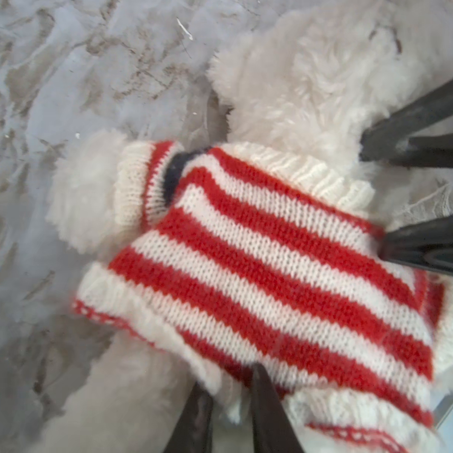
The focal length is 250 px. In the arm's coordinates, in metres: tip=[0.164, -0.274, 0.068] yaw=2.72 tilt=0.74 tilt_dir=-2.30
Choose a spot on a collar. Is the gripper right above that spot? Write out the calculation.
Collar: pixel (317, 173)
Spot straight below the gripper: (230, 385)
Error right in the picture ≈ 0.030 m
Error up in the picture ≈ 0.074 m
Picture right, in the arm's axes = (cos(yaw), sin(yaw)) = (cos(2.72), sin(2.72)) = (-0.912, 0.409)
Picture up, in the arm's axes = (-sin(yaw), cos(yaw)) = (-0.409, -0.912)
Move = error right * picture right + error up * picture up = 0.030 * (-0.912, 0.409) + 0.074 * (-0.409, -0.912) = (-0.058, -0.055) m
Goal = tip + move = (0.164, -0.274) + (-0.058, -0.055) = (0.106, -0.329) m
Length of the move = sqrt((-0.058)^2 + (-0.055)^2) = 0.080 m
Lined up (within 0.02 m)? 0.080 >= 0.02, so no
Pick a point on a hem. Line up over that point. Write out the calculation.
Hem: pixel (117, 317)
Spot straight below the gripper: (230, 385)
Error right in the picture ≈ -0.039 m
Error up in the picture ≈ 0.023 m
Picture right, in the arm's axes = (cos(yaw), sin(yaw)) = (cos(2.72), sin(2.72)) = (-0.912, 0.409)
Picture up, in the arm's axes = (-sin(yaw), cos(yaw)) = (-0.409, -0.912)
Move = error right * picture right + error up * picture up = -0.039 * (-0.912, 0.409) + 0.023 * (-0.409, -0.912) = (0.026, -0.037) m
Goal = tip + move = (0.164, -0.274) + (0.026, -0.037) = (0.190, -0.311) m
Length of the move = sqrt(0.026^2 + (-0.037)^2) = 0.045 m
Lined up to begin with (within 0.02 m)? 0.045 >= 0.02, so no
